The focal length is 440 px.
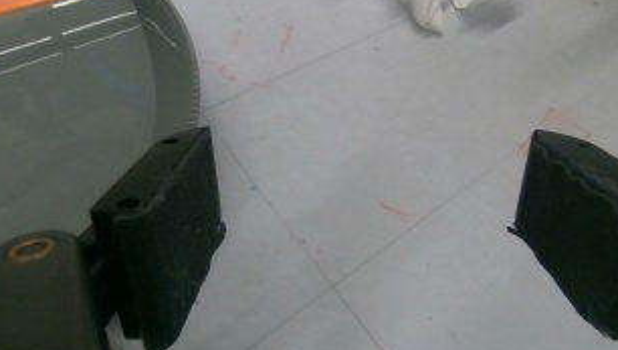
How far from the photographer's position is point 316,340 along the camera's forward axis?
14.9cm

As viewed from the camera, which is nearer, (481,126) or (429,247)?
(429,247)

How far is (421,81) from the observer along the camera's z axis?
0.711ft

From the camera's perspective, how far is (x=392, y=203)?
180mm

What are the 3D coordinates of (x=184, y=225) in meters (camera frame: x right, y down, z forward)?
(-0.025, 0.010, 0.089)

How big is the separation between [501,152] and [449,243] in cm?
5.8

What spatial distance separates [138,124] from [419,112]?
0.406 feet

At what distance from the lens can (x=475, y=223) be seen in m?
0.179

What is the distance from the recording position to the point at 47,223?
16.0cm

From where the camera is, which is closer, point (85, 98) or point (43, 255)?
point (43, 255)

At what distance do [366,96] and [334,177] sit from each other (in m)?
0.048

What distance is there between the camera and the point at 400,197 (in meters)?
0.182

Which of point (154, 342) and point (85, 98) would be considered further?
point (85, 98)

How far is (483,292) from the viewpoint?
16.5 cm

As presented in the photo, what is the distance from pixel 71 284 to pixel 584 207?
9.1 cm

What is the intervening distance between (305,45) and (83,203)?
122 mm

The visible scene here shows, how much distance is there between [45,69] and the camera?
0.633 ft

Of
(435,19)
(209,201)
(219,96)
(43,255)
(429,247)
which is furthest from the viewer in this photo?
(435,19)

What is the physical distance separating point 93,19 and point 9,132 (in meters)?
0.066

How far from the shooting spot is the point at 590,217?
80 mm

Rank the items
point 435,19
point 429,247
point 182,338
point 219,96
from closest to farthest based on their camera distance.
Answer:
point 182,338 → point 429,247 → point 219,96 → point 435,19

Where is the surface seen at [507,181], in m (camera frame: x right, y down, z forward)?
(0.091, 0.003, 0.193)

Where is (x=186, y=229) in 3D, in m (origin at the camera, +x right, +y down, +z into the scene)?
(-0.024, 0.011, 0.090)
